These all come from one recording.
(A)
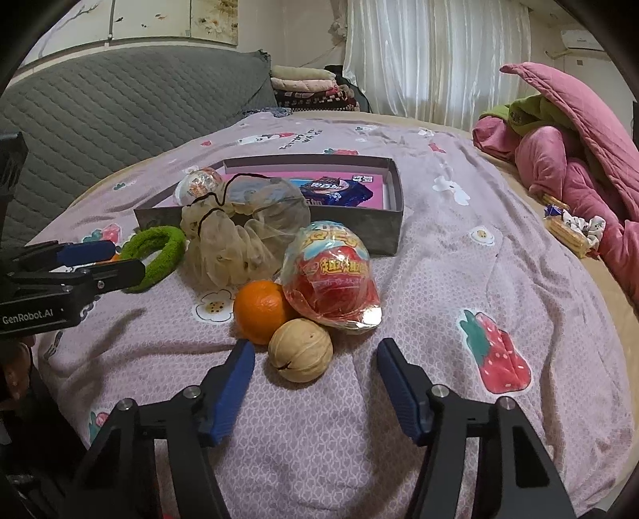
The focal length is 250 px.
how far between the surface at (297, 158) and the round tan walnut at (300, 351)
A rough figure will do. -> 14 inches.
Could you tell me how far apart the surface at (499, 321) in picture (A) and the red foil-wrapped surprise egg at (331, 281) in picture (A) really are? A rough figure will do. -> 5 inches.
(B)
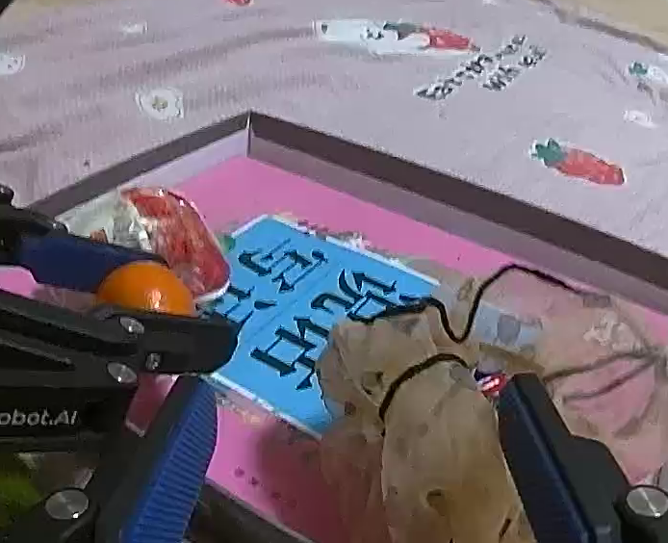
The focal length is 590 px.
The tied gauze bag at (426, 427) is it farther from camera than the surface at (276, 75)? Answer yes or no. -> No.
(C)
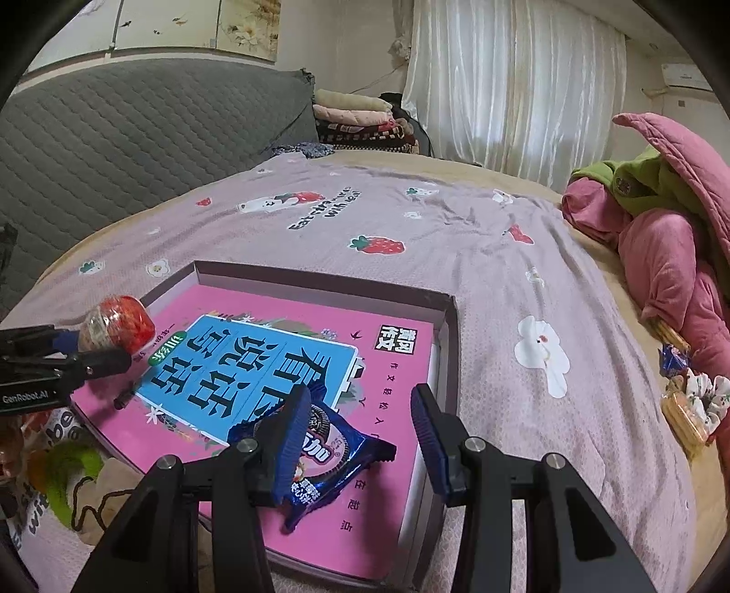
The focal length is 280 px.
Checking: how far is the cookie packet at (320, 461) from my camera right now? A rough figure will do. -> 5 inches.
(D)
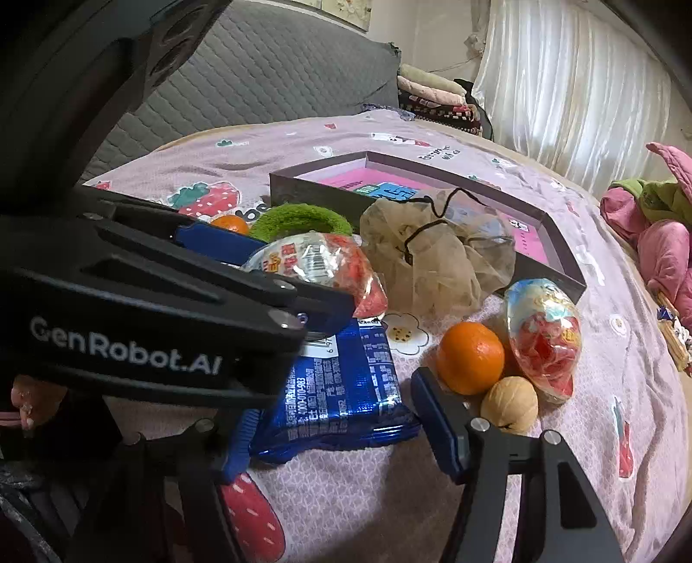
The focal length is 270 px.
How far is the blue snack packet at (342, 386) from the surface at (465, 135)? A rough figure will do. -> 62 inches.
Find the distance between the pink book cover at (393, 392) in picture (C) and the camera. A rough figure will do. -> 7 inches.
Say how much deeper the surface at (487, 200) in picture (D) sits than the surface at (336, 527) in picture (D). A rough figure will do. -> 10 inches.
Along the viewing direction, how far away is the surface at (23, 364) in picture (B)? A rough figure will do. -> 4 inches.
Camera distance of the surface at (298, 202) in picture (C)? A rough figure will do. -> 21 inches.
